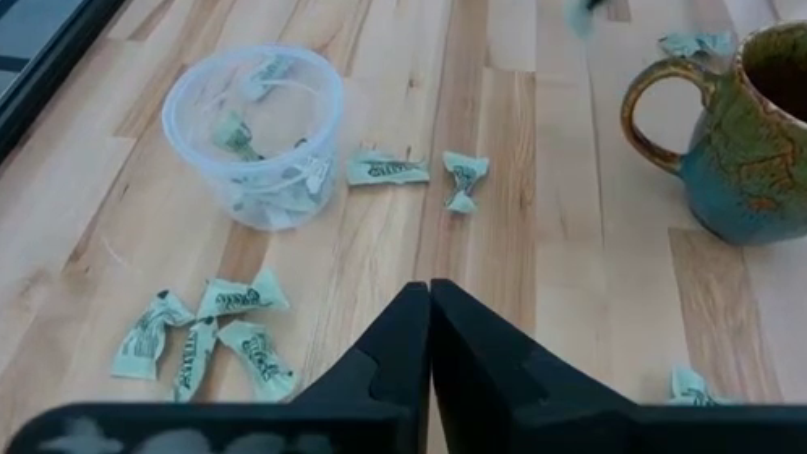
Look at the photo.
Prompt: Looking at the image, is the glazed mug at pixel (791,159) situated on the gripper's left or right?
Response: From what I can see, right.

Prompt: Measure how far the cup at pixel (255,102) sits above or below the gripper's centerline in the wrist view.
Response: Shift 0.003 meters up to line up.

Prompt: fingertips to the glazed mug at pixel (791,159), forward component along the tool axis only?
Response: Approximately 0.159 meters.

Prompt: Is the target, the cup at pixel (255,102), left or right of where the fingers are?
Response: From what I can see, left.

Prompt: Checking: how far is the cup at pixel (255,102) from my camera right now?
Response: The cup at pixel (255,102) sits about 0.362 meters away.

